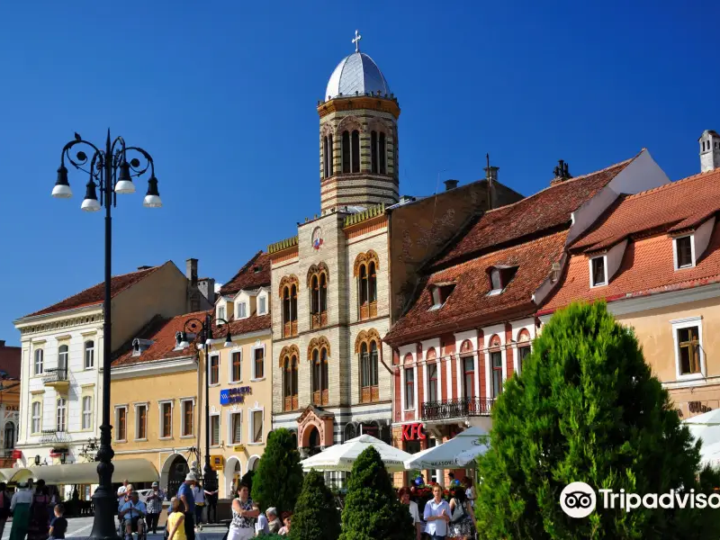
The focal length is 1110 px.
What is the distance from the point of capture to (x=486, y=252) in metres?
40.3

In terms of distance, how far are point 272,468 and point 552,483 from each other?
16.7 meters

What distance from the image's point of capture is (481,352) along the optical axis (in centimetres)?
3789

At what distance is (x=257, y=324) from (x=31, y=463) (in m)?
20.1

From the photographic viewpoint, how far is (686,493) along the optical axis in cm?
1120

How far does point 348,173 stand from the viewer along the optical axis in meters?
49.5

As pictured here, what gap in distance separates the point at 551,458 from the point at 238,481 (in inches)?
1321

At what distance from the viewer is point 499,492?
1175cm

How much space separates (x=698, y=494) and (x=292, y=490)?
56.4 ft

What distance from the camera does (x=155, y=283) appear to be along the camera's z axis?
204 feet

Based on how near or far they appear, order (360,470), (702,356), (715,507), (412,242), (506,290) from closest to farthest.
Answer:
(715,507) → (360,470) → (702,356) → (506,290) → (412,242)

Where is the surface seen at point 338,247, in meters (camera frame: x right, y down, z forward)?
(-0.88, -0.92, 46.22)

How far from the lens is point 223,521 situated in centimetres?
3468

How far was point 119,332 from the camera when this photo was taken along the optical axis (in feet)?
198

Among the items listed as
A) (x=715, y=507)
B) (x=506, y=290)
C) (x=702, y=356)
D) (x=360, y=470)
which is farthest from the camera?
(x=506, y=290)

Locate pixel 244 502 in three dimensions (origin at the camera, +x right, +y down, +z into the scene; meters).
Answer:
(-2.02, 4.07, 19.39)

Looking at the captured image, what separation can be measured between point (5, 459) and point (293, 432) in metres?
36.2

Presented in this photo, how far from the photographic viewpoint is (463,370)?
3882 centimetres

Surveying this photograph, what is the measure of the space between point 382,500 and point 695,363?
1436cm

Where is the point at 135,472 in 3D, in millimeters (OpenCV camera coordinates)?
(-11219, 10140, 55348)

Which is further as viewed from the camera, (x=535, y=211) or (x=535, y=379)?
(x=535, y=211)

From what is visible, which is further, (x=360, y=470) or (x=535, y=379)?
(x=360, y=470)

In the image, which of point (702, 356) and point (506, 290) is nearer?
point (702, 356)
